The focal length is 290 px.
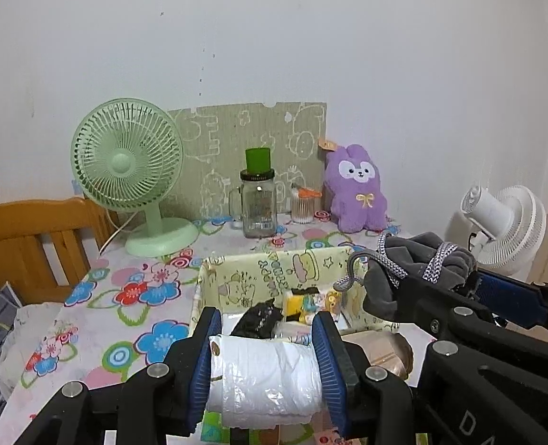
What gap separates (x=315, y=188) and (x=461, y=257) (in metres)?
0.65

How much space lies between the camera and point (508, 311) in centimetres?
9.8

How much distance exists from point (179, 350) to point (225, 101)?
656mm

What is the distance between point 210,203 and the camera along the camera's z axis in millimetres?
737

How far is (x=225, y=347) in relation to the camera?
0.304 feet

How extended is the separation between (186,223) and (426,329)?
63.4 centimetres

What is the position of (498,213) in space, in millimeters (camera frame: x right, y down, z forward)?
(626, -36, 640)

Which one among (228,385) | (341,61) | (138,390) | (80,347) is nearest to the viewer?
(138,390)

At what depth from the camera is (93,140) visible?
0.43 meters

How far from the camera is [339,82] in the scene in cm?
65.6

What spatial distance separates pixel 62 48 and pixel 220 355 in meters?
0.84

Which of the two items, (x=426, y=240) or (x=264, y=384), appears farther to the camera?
(x=426, y=240)

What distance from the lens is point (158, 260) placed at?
0.55 meters

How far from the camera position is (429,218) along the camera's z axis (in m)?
0.83

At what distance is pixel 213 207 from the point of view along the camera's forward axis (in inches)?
29.21

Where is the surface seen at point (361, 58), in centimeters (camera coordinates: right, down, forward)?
(22.4, -41.9, 63.4)

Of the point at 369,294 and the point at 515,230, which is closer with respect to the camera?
the point at 369,294

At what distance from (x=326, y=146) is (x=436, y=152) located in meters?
0.36

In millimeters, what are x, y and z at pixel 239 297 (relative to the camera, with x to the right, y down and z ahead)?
(-45, 99, 376)

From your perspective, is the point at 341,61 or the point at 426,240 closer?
the point at 426,240

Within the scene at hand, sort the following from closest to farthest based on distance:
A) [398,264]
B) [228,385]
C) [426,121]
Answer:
[228,385] < [398,264] < [426,121]

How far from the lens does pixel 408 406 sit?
5.7 centimetres

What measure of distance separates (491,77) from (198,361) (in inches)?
42.55
